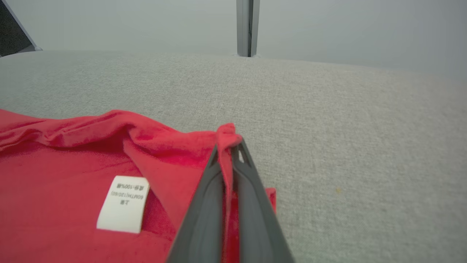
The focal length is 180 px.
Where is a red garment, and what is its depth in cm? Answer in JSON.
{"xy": [65, 155], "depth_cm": 13.7}
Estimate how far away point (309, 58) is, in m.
0.549
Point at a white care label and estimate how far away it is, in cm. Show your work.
Position in the image: (120, 216)
Opposite edges: (118, 230), (129, 176)
Apparent span = sqrt((129 - 118)**2 + (230 - 176)**2) = 55 px
Actual span ~ 3.1 cm
Depth = focal length * actual span / apparent span = 180 * 3.1 / 55 = 10.1 cm
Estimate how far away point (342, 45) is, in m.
0.500
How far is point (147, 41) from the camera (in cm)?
64.4
